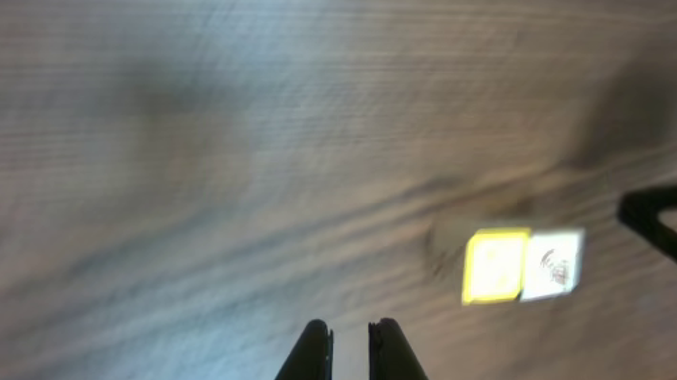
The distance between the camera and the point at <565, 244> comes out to 8 inches.
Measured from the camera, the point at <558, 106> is 9 inches away.
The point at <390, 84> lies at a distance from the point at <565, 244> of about 4 inches.
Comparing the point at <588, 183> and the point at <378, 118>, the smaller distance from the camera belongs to the point at <378, 118>.
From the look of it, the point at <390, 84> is 8 inches from the camera.
